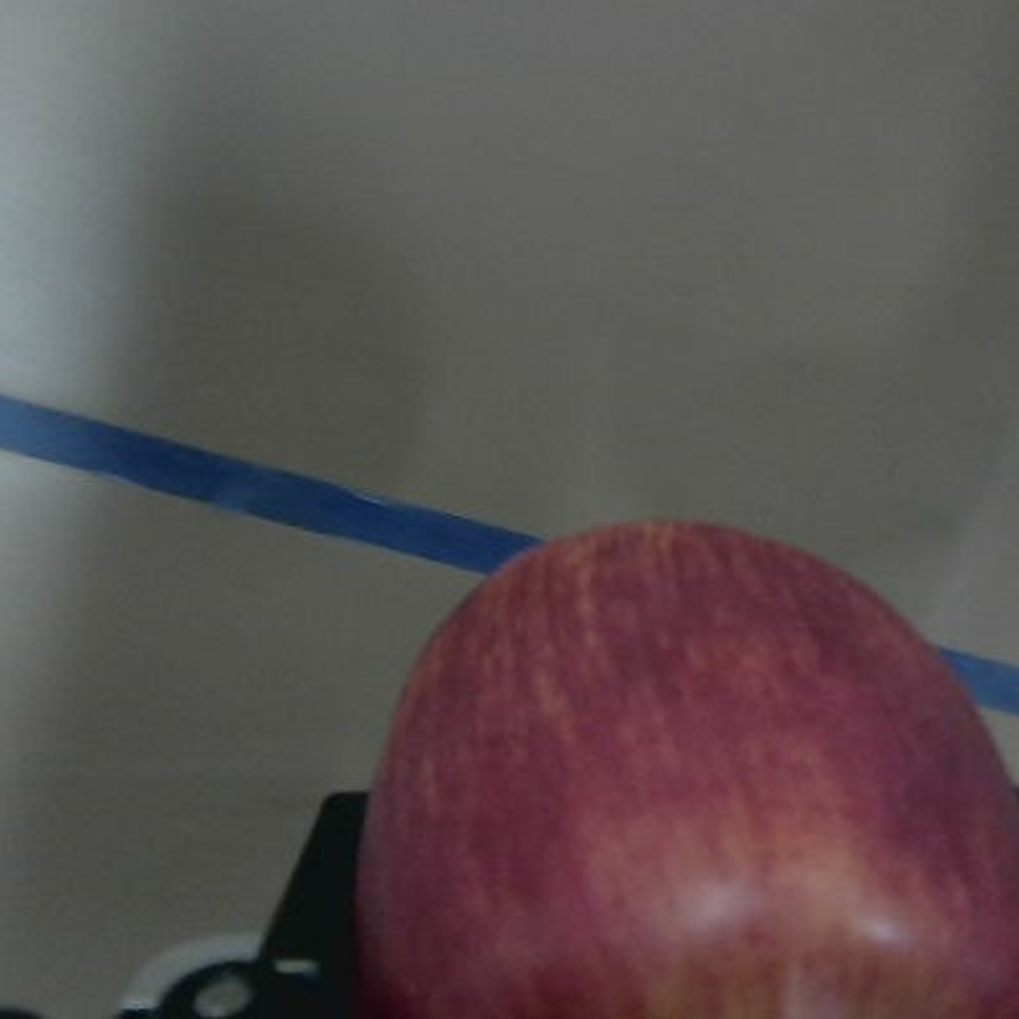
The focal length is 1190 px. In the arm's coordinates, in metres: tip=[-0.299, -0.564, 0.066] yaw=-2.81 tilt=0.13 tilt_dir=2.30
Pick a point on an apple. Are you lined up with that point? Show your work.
Apple: pixel (686, 786)
Going straight down, the gripper lands at: (622, 614)
Gap right in the picture ~ -0.004 m
Gap up in the picture ~ 0.032 m (measured parallel to the ground, though from here the point appears below the landing spot)
Picture right, in the arm's axes = (cos(yaw), sin(yaw)) = (cos(-2.81), sin(-2.81)) = (-0.946, -0.326)
Picture up, in the arm's axes = (-sin(yaw), cos(yaw)) = (0.326, -0.946)
Move = gap right * picture right + gap up * picture up = -0.004 * (-0.946, -0.326) + 0.032 * (0.326, -0.946) = (0.014, -0.029) m
Goal = tip + move = (-0.299, -0.564) + (0.014, -0.029) = (-0.285, -0.593) m
Length of the move = sqrt(0.014**2 + (-0.029)**2) = 0.032 m
Lined up (within 0.02 m)? 0.032 >= 0.02, so no
